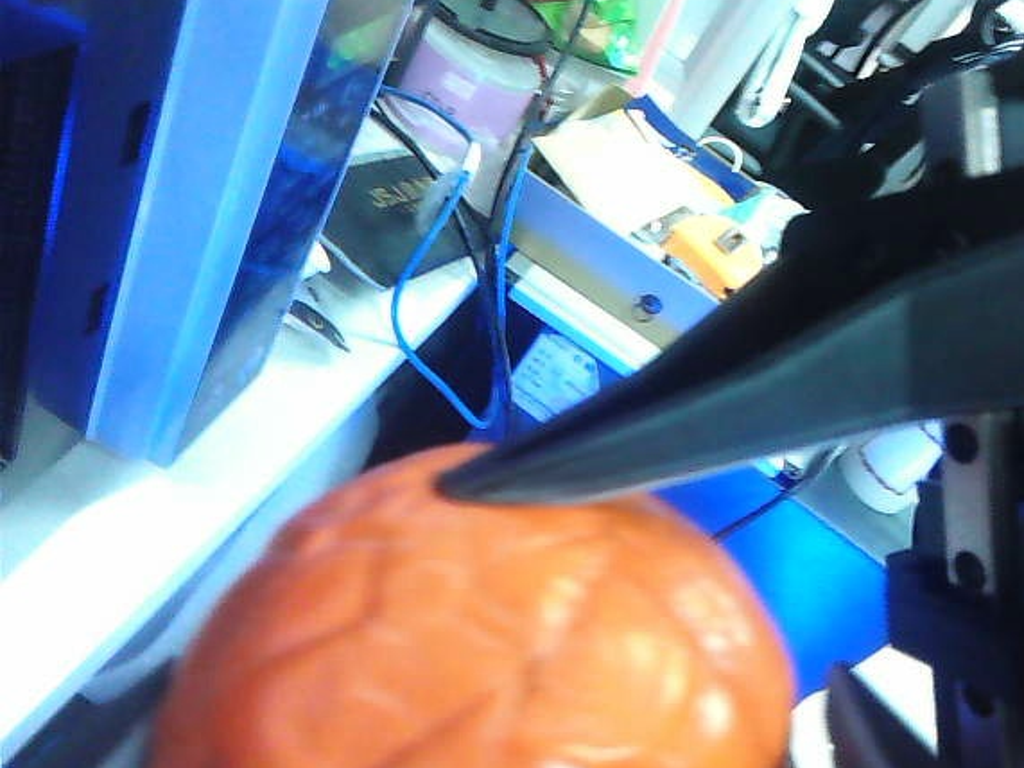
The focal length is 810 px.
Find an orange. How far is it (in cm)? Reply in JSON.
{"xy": [476, 623], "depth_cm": 7.7}
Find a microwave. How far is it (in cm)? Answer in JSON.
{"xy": [171, 183], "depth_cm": 27.5}
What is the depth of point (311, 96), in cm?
27.0
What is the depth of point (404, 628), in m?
0.077
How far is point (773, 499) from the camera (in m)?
0.663
